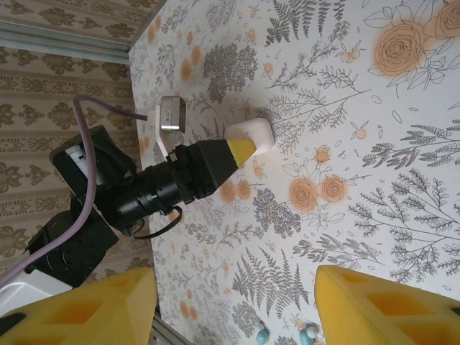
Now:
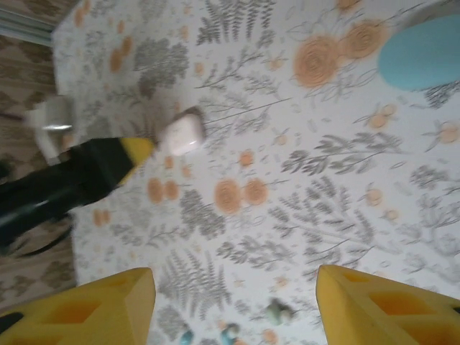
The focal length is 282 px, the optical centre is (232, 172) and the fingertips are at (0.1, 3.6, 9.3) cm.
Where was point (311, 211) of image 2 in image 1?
[399, 207]
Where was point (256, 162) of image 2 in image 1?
[334, 157]
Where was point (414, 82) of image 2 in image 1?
out of view
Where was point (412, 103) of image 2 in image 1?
out of view
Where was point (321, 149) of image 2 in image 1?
[409, 140]
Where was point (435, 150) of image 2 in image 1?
out of view
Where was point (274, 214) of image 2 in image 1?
[356, 211]
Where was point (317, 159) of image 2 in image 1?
[404, 152]
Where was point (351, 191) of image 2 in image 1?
[447, 184]
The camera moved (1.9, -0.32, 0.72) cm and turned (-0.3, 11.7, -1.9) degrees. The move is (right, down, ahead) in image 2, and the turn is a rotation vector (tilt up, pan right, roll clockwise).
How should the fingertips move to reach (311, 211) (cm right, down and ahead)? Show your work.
In image 1: (399, 207)
Lens distortion: small
Without the rotation = (399, 207) rotated by (0.3, -11.7, 1.9) degrees = (328, 207)
Parallax in x = 328 − 311 = 17 px
Pixels from centre = 328 − 232 = 96 px
Depth = (focal length × move right − pixels from centre × move ahead) ÷ parallax = (282 × 1.9 − 96 × 0.72) ÷ 17 = (535.8 − 69.12) ÷ 17 = 466.68 ÷ 17 = 27.5 cm
Right of the camera = (x − centre x) × depth ÷ focal length = (311 − 232) × 27.5 ÷ 282 = 7.7 cm
Down from the camera = (y − centre y) × depth ÷ focal length = (211 − 172) × 27.5 ÷ 282 = 3.8 cm
From the fingertips = (right, down, depth) − fingertips = (7.7, 3.8, 27.5) − (0.1, 3.6, 9.3) = (7.6, 0.2, 18.2) cm
Between the fingers? no
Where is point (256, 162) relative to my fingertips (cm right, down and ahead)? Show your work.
In image 1: (334, 157)
Lens distortion: small
Without the rotation = (334, 157) rotated by (0.3, -11.7, 1.9) degrees = (273, 159)
Parallax in x = 273 − 256 = 17 px
Pixels from centre = 273 − 232 = 41 px
Depth = (focal length × move right − pixels from centre × move ahead) ÷ parallax = (282 × 1.9 − 41 × 0.72) ÷ 17 = (535.8 − 29.52) ÷ 17 = 506.28 ÷ 17 = 29.8 cm
Right of the camera = (x − centre x) × depth ÷ focal length = (256 − 232) × 29.8 ÷ 282 = 2.5 cm
Down from the camera = (y − centre y) × depth ÷ focal length = (162 − 172) × 29.8 ÷ 282 = -1.1 cm
From the fingertips = (right, down, depth) − fingertips = (2.5, -1.1, 29.8) − (0.1, 3.6, 9.3) = (2.4, -4.7, 20.5) cm
Between the fingers? no
